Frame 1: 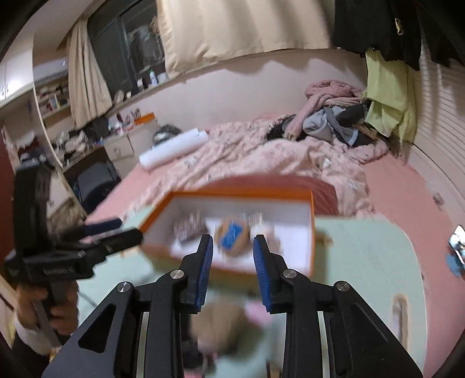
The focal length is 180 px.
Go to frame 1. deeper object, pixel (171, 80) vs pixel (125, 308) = pixel (171, 80)
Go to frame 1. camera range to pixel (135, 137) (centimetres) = 128.5
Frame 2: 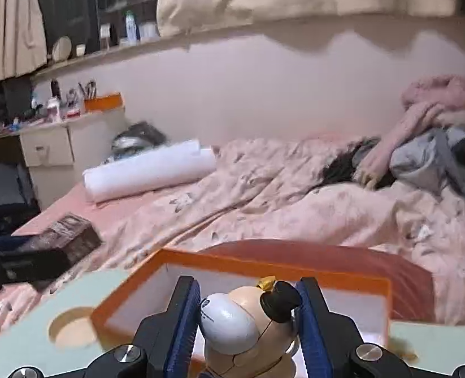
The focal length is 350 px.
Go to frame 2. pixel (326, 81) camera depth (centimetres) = 132.2
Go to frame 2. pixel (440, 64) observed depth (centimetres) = 112.0
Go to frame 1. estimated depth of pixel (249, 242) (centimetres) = 24.7
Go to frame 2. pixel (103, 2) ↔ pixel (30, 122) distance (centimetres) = 83.2
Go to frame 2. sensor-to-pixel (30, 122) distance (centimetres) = 158.2
